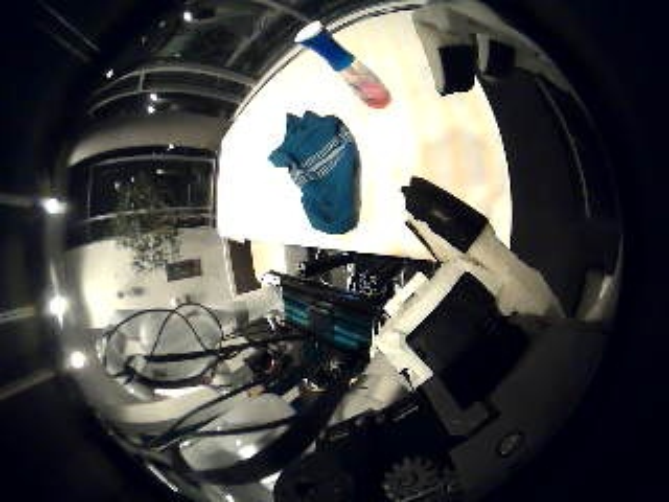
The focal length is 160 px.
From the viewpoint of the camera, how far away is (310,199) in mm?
420

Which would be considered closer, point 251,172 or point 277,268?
point 251,172

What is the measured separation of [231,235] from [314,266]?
0.819 m

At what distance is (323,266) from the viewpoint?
576 mm

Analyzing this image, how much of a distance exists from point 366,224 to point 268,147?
59.9 centimetres

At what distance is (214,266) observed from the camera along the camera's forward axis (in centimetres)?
280.8

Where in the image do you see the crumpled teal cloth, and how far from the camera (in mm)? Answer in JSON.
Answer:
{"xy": [323, 172], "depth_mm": 405}

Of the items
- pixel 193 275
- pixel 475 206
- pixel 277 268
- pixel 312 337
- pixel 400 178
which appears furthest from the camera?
pixel 193 275

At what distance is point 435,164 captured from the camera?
25.7cm

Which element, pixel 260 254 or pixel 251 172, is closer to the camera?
pixel 251 172

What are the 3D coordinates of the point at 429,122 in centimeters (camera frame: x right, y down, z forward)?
(20.6, -26.2, 24.4)

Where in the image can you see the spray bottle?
[348,65]

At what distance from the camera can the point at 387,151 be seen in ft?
1.034

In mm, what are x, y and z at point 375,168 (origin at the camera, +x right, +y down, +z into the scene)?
(101, -182, 341)

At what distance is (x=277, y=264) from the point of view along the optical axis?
1264mm

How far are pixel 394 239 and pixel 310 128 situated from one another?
1.239 feet

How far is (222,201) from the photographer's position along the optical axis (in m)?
1.127

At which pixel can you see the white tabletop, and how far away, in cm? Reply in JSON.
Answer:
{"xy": [450, 157], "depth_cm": 23.6}

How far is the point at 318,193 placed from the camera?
1.285 feet

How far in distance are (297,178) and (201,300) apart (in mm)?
3564
